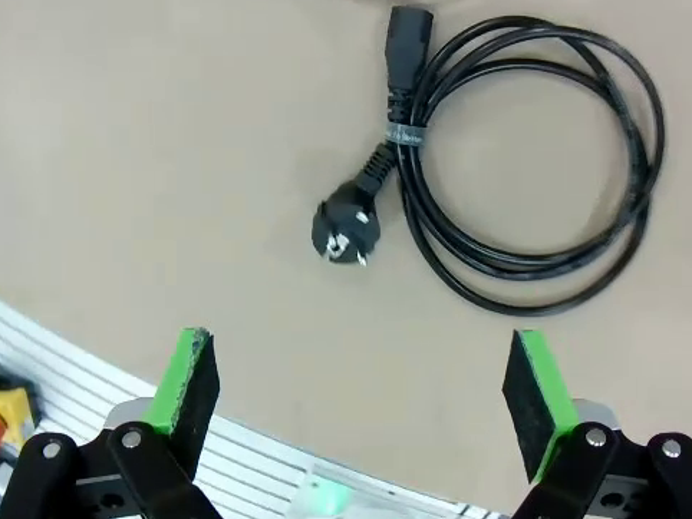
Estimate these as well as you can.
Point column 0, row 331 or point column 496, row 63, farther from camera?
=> point column 0, row 331
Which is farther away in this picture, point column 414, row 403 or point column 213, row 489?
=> point column 213, row 489
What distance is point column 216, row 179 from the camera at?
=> 12.1 in
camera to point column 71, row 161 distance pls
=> 12.5 in
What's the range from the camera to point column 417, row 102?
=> 10.4 in
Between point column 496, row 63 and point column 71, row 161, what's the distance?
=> 11.0 in
